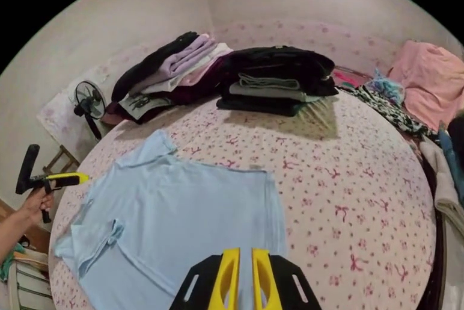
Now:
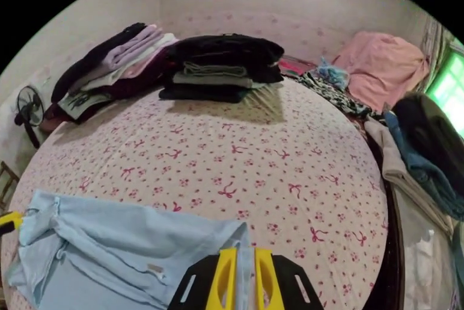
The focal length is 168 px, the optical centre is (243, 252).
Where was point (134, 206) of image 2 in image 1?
[185, 209]
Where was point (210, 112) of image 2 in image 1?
[265, 125]
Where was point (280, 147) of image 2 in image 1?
[332, 165]
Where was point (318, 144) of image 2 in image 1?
[370, 165]
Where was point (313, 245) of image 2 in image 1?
[350, 274]
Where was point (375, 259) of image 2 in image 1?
[413, 298]
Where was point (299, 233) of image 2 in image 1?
[338, 259]
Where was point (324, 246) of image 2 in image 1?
[362, 276]
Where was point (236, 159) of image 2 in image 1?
[286, 175]
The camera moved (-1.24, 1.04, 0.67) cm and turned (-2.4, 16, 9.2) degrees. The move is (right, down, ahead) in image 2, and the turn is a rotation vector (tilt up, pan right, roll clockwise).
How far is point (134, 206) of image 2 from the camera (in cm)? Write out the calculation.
Match in image 1: (185, 209)
Lens distortion: too large to triangulate
Depth ~ 21.3 cm
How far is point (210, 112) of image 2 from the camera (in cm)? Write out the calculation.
Match in image 1: (265, 125)
Lens distortion: too large to triangulate
Depth ~ 30.6 cm
